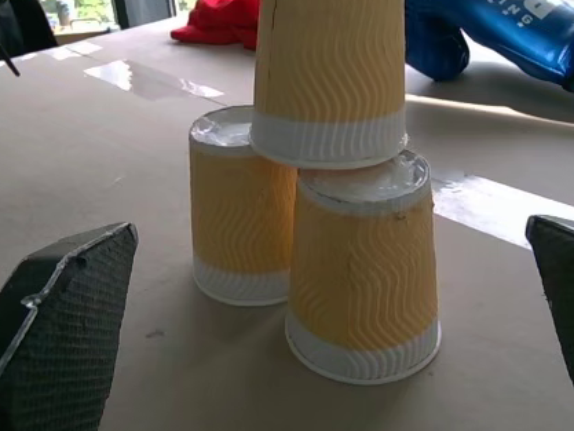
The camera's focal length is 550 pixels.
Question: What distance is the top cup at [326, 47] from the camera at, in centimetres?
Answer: 19.3 centimetres, roughly.

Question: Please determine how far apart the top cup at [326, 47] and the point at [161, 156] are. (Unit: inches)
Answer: Around 10.2 inches.

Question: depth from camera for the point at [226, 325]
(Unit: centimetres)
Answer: 26.7 centimetres, roughly.

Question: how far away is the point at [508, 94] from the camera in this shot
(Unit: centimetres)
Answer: 48.5 centimetres.

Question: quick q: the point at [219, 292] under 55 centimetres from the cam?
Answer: Yep

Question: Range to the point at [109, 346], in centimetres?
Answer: Estimated at 8.7 centimetres.

